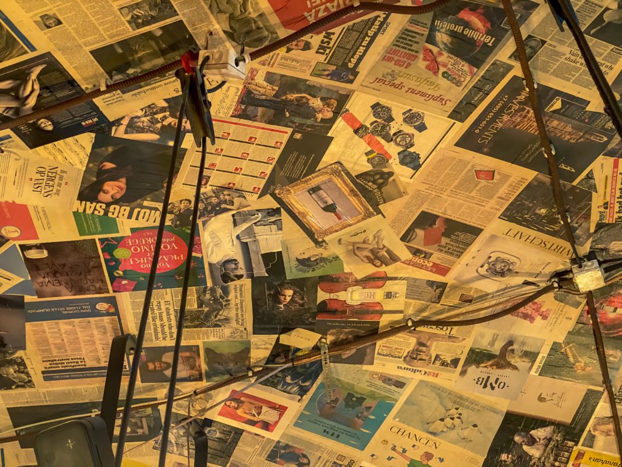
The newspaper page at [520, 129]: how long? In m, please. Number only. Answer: 0.30
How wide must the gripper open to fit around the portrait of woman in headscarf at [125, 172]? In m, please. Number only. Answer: 0.19
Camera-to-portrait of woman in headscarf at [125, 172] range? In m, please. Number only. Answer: 1.56
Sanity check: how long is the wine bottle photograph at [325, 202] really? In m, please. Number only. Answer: 0.21
